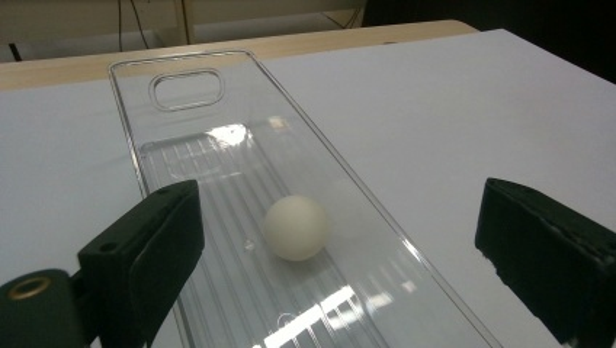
Please compute the straight-line distance between the surface at x=45, y=183 and the surface at x=42, y=113. Answer: ~8.6 centimeters
What distance is there between the surface at x=289, y=283 and the surface at x=612, y=184? Answer: ~34.2 centimeters
Judge whether the surface at x=612, y=184 lies more than 20 centimeters away from the camera. (Y/N) Answer: Y
Tell me if the surface at x=289, y=283 is farther away than the surface at x=192, y=126. (Y/N) Answer: N
How much farther than the surface at x=45, y=183 is the surface at x=42, y=113 from the camera? Answer: ~4.6 centimeters
The surface at x=192, y=126 to the surface at x=315, y=89, how far? Answer: ~14.5 centimeters
Range to the surface at x=315, y=89? Answer: ~35.8 centimeters
